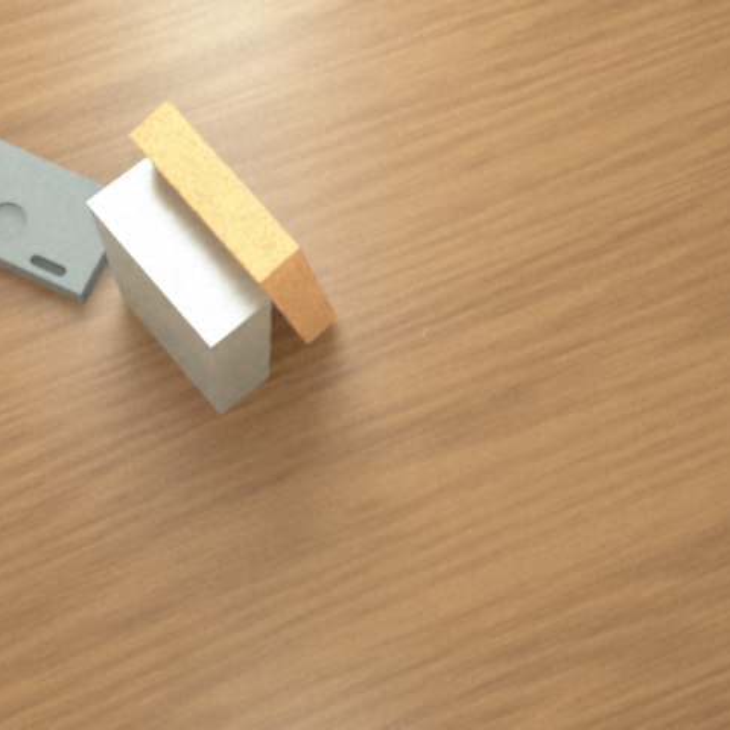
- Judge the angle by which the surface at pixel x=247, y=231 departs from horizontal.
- 12°
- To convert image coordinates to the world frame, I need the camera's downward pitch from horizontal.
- 73°
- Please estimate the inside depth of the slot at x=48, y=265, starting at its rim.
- 0.9cm
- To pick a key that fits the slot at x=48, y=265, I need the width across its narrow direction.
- 0.8cm
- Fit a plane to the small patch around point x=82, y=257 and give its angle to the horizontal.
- 0°
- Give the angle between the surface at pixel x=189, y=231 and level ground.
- 0°
